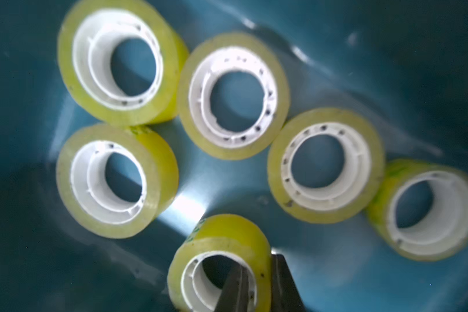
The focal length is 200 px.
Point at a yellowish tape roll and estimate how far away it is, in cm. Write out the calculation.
Location: (328, 204)
Edge pixels: (267, 165), (384, 165)
Span in pixels = 384 − 267 = 117 px
Physical span ≈ 4.7 cm
Depth = focal length × physical span ÷ span in pixels = 200 × 4.7 ÷ 117 = 8.0 cm
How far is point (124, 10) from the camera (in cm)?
7.5
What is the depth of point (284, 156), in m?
0.081
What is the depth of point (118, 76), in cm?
9.3
